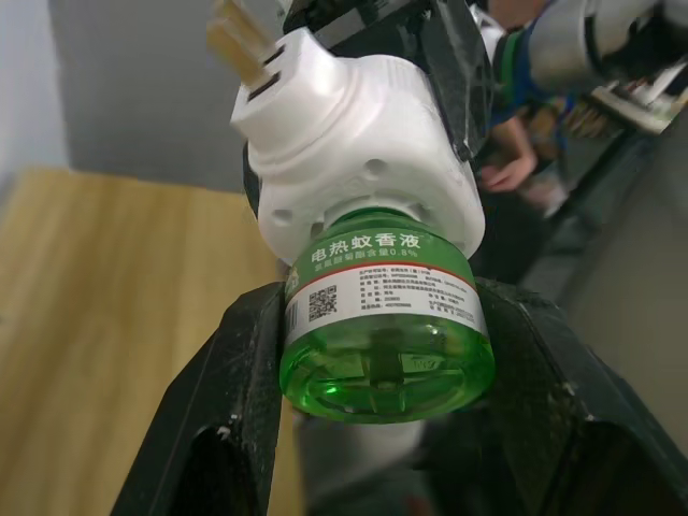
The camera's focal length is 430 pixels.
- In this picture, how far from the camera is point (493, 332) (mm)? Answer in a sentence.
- Seen from the camera, point (493, 332) lies at a depth of 80 millimetres.
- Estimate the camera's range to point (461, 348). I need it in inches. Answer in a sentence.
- Relative to the camera, point (461, 348) sits at a depth of 2.9 inches.
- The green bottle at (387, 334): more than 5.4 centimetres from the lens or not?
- yes
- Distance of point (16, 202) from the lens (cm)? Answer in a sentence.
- Point (16, 202) appears at a camera distance of 43.8 centimetres.
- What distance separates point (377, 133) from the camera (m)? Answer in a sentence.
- Along the camera's viewing axis, point (377, 133) is 0.087 metres out.
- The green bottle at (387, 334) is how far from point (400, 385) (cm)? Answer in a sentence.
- Point (400, 385) and the green bottle at (387, 334) are 1.6 centimetres apart.
